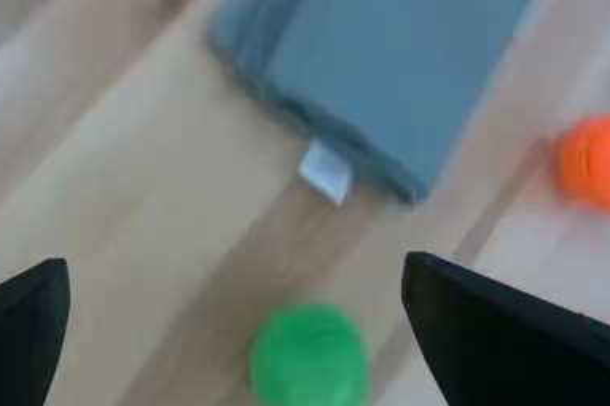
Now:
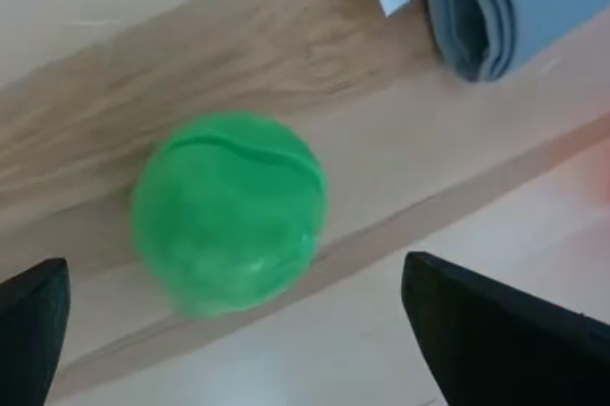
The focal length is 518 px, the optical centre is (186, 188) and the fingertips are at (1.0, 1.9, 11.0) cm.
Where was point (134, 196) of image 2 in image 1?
[251, 379]
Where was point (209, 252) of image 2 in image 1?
[311, 403]
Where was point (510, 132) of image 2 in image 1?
[460, 210]
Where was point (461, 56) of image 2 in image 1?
[397, 194]
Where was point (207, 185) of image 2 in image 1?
[292, 365]
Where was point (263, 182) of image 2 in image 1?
[320, 349]
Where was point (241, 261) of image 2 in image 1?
[331, 399]
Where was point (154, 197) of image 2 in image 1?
[267, 383]
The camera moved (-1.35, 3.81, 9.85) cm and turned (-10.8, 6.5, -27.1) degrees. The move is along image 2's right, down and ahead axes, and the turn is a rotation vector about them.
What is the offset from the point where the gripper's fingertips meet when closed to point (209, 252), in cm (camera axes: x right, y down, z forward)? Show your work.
Match in image 1: (311, 403)
Lens distortion: small
Corrected for the turn = (311, 403) rotated by (10.8, -6.5, 27.1) degrees = (165, 314)
Parallax in y = 314 − 252 = 62 px
Pixels from centre = 314 − 188 = 126 px
Depth = (focal length × move down − pixels from centre × move ahead) / parallax = (518 × 3.81 − 126 × 9.85) / 62 = (1973.58 − 1241.1) / 62 = 732.48 / 62 = 11.8 cm
Right of the camera = (x − centre x) × depth / focal length = (209 − 186) × 11.8 / 518 = 0.5 cm
Down from the camera = (y − centre y) × depth / focal length = (252 − 188) × 11.8 / 518 = 1.5 cm
Offset = (right, down, depth) − fingertips = (0.5, 1.5, 11.8) − (1.0, 1.9, 11.0) = (-0.5, -0.4, 0.8) cm
Between the fingers? maybe
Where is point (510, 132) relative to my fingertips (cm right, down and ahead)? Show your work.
Match in image 1: (460, 210)
Lens distortion: small
Corrected for the turn = (460, 210) rotated by (10.8, -6.5, 27.1) degrees = (373, 219)
Parallax in x = 373 − 510 = -137 px
Pixels from centre = 373 − 186 = 187 px
Depth = (focal length × move right − pixels from centre × move ahead) / parallax = (518 × (-1.35) − 187 × 9.85) / (-137) = (-699.3 − 1841.95) / (-137) = -2541.25 / (-137) = 18.5 cm
Right of the camera = (x − centre x) × depth / focal length = (510 − 186) × 18.5 / 518 = 11.6 cm
Down from the camera = (y − centre y) × depth / focal length = (132 − 188) × 18.5 / 518 = -2.0 cm
Offset = (right, down, depth) − fingertips = (11.6, -2.0, 18.5) − (1.0, 1.9, 11.0) = (10.6, -3.9, 7.5) cm
Between the fingers? no
